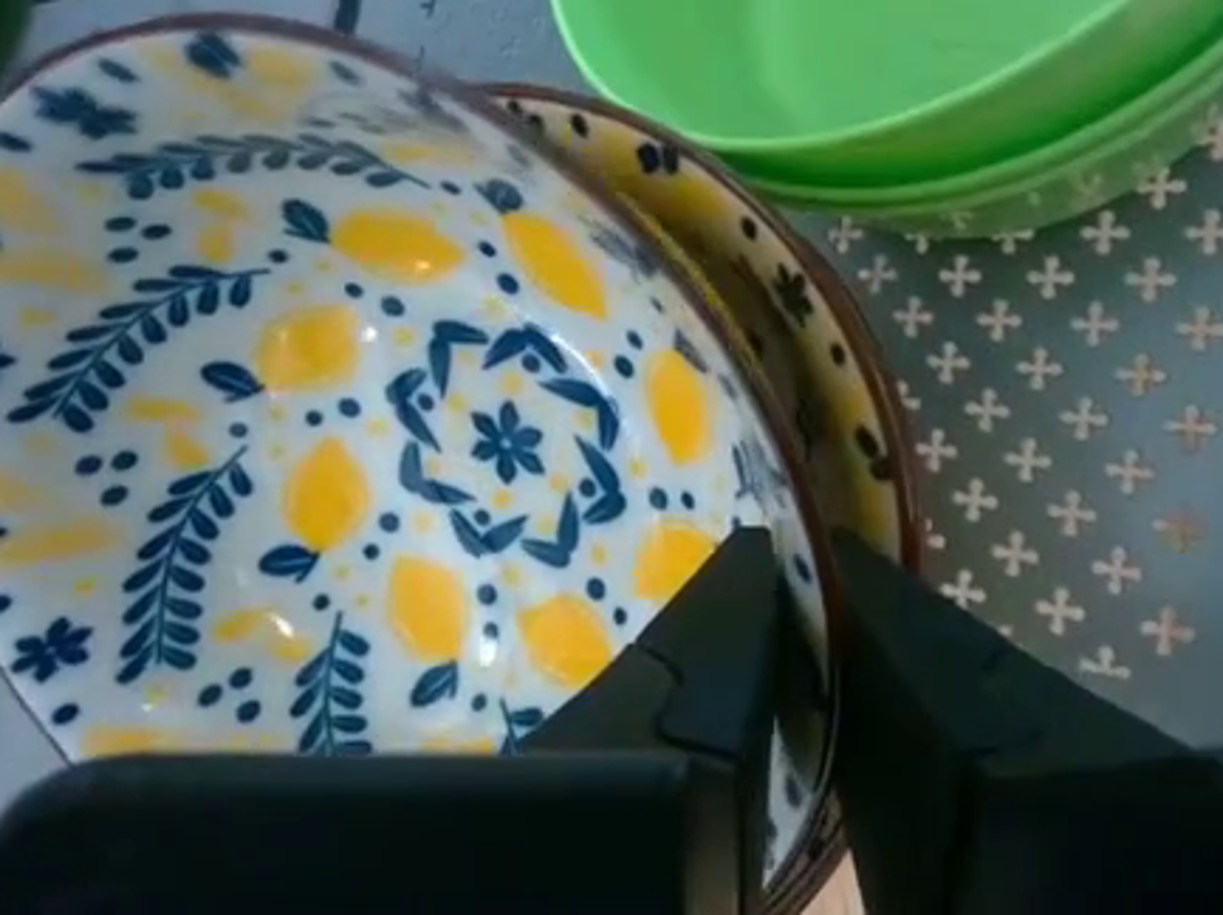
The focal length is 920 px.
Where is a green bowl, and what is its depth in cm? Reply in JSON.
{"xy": [865, 40], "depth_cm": 16.8}
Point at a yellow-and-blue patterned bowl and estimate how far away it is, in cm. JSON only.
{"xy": [340, 410], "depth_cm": 14.5}
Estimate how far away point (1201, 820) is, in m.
0.036
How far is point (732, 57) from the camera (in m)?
0.165
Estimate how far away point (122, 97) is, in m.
0.109
